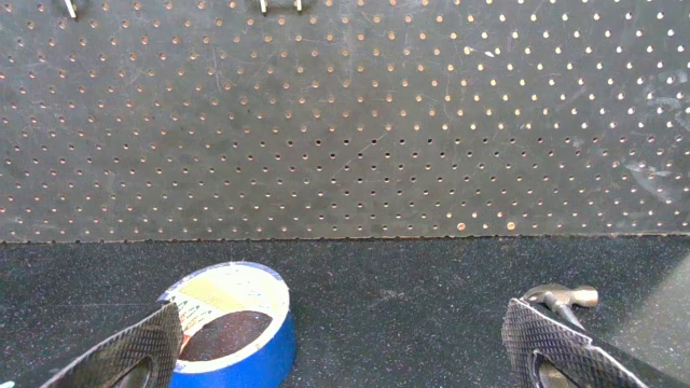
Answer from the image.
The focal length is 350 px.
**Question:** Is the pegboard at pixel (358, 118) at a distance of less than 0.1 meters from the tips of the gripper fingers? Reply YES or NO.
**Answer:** NO

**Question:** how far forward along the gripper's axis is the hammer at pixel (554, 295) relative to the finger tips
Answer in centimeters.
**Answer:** Roughly 13.6 centimeters.

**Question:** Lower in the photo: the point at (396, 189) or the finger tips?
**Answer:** The finger tips are lower in the photo.

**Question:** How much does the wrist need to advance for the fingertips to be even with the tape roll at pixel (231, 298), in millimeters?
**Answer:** The tape roll at pixel (231, 298): 128 millimeters.

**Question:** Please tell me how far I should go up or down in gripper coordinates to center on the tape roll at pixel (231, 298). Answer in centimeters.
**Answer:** The gripper should go 12.4 centimeters down.

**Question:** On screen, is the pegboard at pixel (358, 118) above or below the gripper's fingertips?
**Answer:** In the photo, the pegboard at pixel (358, 118) is above the gripper's fingertips.

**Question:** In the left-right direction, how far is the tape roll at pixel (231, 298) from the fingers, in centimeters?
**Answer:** 8.9 centimeters to the left, approximately.

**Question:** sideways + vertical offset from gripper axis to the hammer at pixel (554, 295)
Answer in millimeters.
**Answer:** You'd move 163 millimeters to the right and 125 millimeters down.

